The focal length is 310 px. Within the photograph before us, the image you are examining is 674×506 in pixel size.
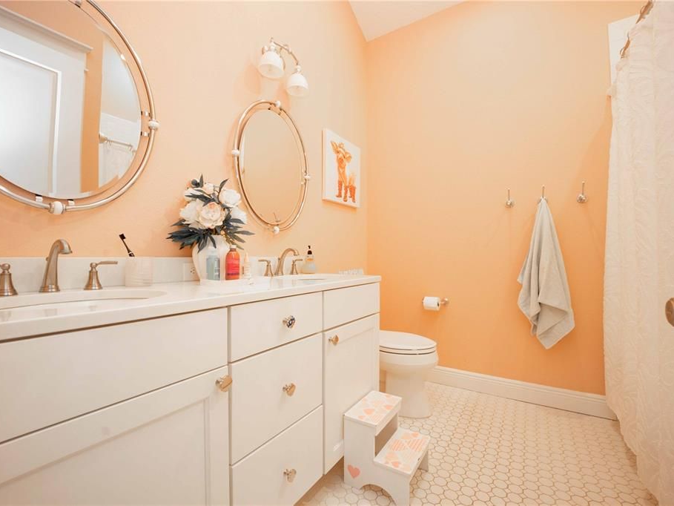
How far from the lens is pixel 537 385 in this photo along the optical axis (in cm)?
202

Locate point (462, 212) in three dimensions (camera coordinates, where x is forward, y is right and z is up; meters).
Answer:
(2.28, 0.91, 0.30)

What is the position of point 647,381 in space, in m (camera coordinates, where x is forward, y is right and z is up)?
(1.13, 1.13, -0.47)

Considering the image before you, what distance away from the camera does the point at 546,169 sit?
2.01 metres

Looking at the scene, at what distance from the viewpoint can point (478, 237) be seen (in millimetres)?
2218

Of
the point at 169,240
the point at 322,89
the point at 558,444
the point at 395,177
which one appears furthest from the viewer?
the point at 395,177

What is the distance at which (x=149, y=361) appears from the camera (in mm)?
671

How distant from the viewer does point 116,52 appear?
1.09 metres

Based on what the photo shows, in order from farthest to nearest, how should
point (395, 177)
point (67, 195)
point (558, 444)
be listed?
1. point (395, 177)
2. point (558, 444)
3. point (67, 195)

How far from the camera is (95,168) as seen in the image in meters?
1.04

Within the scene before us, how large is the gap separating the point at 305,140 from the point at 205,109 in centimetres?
71

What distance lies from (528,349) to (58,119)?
2601mm

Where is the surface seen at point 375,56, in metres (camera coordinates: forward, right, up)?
(2.66, 0.33, 1.67)

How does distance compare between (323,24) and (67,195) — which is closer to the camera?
(67,195)

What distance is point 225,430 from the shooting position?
2.75 ft

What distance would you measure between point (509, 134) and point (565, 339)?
138 centimetres

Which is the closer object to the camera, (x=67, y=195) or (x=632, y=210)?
(x=67, y=195)

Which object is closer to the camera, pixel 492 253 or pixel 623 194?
pixel 623 194

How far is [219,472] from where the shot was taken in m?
0.82

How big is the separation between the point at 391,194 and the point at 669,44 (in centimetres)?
178

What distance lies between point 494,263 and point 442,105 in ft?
4.05

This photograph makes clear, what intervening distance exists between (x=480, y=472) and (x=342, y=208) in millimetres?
1723

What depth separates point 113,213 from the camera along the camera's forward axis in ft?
3.55
